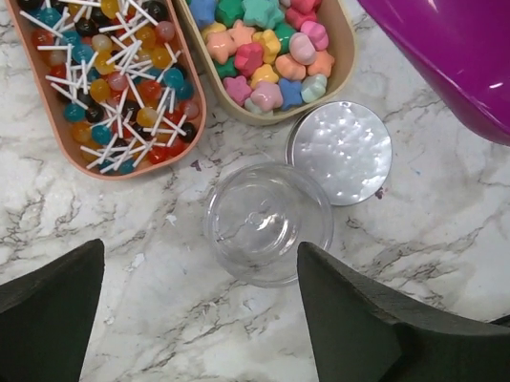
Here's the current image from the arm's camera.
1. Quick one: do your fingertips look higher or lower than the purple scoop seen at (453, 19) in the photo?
Lower
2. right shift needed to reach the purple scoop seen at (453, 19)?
Yes
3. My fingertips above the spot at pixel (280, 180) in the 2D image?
No
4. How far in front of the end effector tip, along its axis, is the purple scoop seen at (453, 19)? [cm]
5.9 centimeters
